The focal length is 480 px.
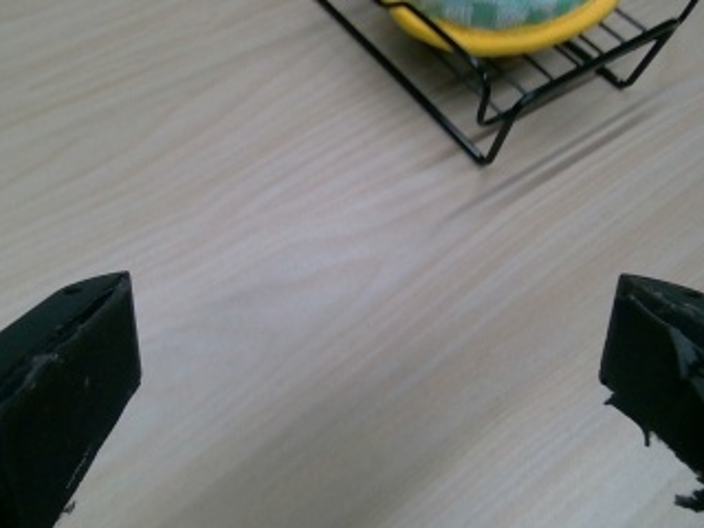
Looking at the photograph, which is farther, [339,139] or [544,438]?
[339,139]

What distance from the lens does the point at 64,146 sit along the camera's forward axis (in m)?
0.229

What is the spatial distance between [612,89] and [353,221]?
17.4cm

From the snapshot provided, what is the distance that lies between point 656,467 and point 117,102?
0.963ft

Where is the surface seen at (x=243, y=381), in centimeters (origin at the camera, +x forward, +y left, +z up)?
(18.4, 4.3, -4.6)

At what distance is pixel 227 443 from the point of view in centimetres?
17.4

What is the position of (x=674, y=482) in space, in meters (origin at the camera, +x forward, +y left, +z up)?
(0.181, -0.118, -0.081)

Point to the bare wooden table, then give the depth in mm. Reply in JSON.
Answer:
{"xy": [223, 199], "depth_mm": 222}

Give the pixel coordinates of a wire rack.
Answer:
(509,93)

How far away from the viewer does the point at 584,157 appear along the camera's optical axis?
0.823ft

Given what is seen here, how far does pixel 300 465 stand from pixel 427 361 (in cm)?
6.4

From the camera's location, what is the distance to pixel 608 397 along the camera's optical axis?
0.193 meters

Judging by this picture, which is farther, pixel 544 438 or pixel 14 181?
pixel 14 181

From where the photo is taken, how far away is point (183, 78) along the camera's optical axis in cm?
25.6

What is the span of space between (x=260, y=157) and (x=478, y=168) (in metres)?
0.109

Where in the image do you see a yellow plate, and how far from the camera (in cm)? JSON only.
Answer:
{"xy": [509, 38], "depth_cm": 21.4}

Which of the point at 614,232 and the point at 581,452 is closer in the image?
the point at 581,452

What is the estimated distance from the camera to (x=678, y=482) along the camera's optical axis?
0.596 feet

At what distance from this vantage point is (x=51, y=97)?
24.3cm

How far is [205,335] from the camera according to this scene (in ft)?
0.629
